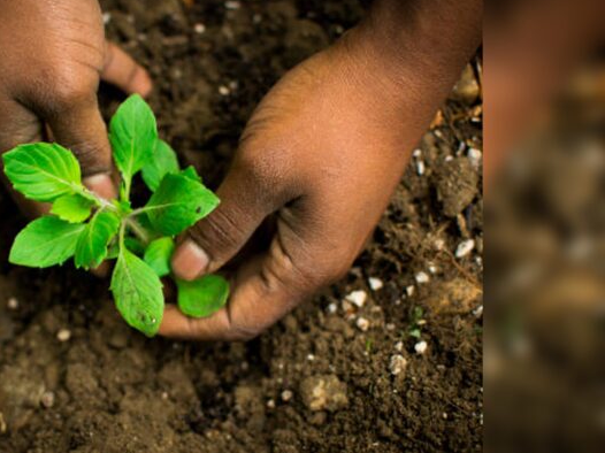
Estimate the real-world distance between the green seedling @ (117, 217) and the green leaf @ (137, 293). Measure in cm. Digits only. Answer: 3.8
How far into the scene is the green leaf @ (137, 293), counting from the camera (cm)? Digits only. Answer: 52.9
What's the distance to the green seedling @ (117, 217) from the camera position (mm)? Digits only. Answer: 543
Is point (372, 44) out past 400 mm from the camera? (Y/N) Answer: Y
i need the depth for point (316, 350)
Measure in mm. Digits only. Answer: 609
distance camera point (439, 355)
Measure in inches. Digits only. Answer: 23.6
